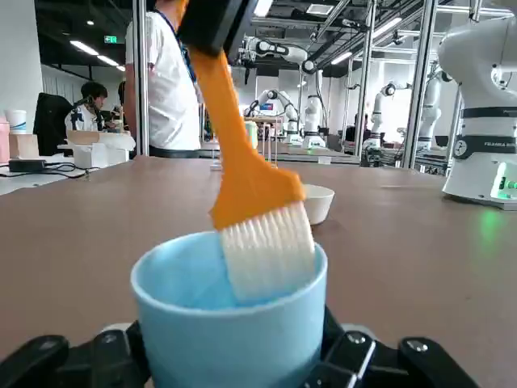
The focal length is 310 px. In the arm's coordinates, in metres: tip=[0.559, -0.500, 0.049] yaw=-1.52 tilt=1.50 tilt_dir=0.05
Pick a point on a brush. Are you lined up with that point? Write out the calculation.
Brush: at (247, 175)
Spot straight below the gripper: (243, 300)
Error right in the picture ≈ 0.003 m
Error up in the picture ≈ -0.027 m, after correcting for the viewing angle (in raw pixels, the point is above the landing spot)
Picture right, in the arm's axes = (cos(yaw), sin(yaw)) = (cos(-1.52), sin(-1.52)) = (0.051, -0.999)
Picture up, in the arm's axes = (-sin(yaw), cos(yaw)) = (0.999, 0.051)
Move = error right · picture right + error up · picture up = 0.003 · (0.051, -0.999) + (-0.027) · (0.999, 0.051) = (-0.027, -0.004) m
Goal = tip + move = (0.559, -0.500) + (-0.027, -0.004) = (0.532, -0.504) m
Length of the move = √((-0.027)² + (-0.004)²) = 0.027 m
Lined up (within 0.02 m)? 0.027 ≥ 0.02, so no
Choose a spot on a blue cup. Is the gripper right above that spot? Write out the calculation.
Blue cup: at (235, 343)
Spot straight below the gripper: (243, 300)
Error right in the picture ≈ 0.003 m
Error up in the picture ≈ -0.068 m
Picture right, in the arm's axes = (cos(yaw), sin(yaw)) = (cos(-1.52), sin(-1.52)) = (0.051, -0.999)
Picture up, in the arm's axes = (-sin(yaw), cos(yaw)) = (0.999, 0.051)
Move = error right · picture right + error up · picture up = 0.003 · (0.051, -0.999) + (-0.068) · (0.999, 0.051) = (-0.068, -0.006) m
Goal = tip + move = (0.559, -0.500) + (-0.068, -0.006) = (0.491, -0.506) m
Length of the move = √((-0.068)² + (-0.006)²) = 0.068 m
Lined up (within 0.02 m)? 0.068 ≥ 0.02, so no
